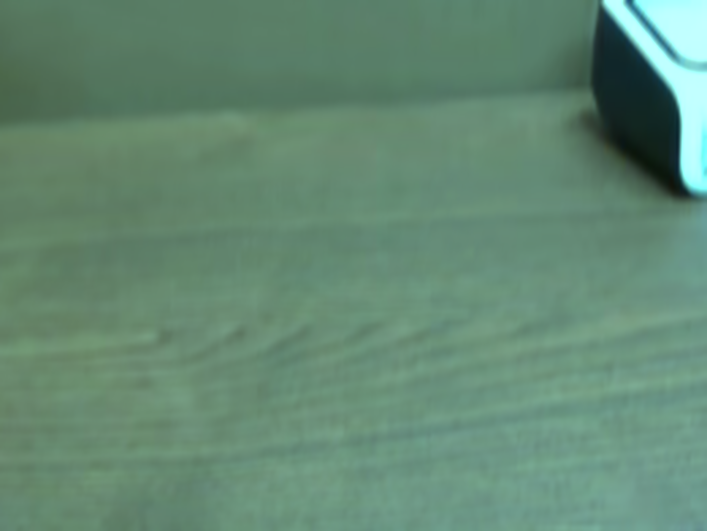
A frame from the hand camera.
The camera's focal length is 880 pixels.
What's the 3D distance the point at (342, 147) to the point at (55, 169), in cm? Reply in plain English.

About 18.5 cm, straight-line.

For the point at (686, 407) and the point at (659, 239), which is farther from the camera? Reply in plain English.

The point at (659, 239), by depth.

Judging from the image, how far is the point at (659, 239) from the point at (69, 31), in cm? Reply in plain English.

Roughly 41.5 cm in a straight line.

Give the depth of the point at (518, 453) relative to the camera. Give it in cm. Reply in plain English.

Close to 33.3 cm.

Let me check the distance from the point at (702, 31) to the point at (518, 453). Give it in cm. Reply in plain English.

Straight line: 28.2 cm.

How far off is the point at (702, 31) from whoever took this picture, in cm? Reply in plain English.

Looks like 49.1 cm.

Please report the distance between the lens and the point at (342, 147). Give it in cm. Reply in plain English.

Looks like 55.9 cm.

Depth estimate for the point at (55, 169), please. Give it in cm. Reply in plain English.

54.8 cm.

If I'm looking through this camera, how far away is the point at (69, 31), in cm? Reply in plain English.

I'd say 60.6 cm.

